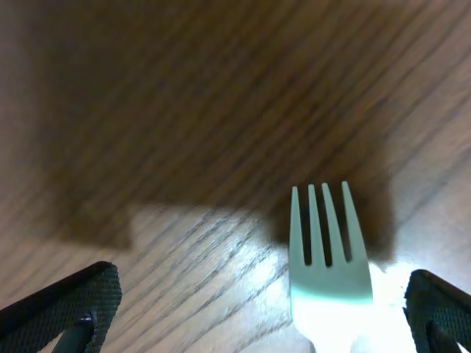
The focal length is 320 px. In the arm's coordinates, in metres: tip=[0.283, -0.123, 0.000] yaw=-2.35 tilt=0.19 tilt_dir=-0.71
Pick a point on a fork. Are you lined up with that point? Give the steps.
Fork: at (332, 288)
Spot straight below the gripper: (260, 268)
Offset right in the image: about 0.021 m
Offset up in the image: about 0.003 m
Image right, in the arm's axes = (cos(yaw), sin(yaw)) = (cos(-2.35), sin(-2.35)) = (-0.703, -0.711)
Image up, in the arm's axes = (-sin(yaw), cos(yaw)) = (0.711, -0.703)
Move = offset right * image right + offset up * image up = 0.021 * (-0.703, -0.711) + 0.003 * (0.711, -0.703) = (-0.013, -0.017) m
New position = tip + move = (0.283, -0.123) + (-0.013, -0.017) = (0.270, -0.140) m
Length of the move = sqrt((-0.013)^2 + (-0.017)^2) = 0.021 m
Lined up (within 0.02 m)? 0.021 >= 0.02, so no
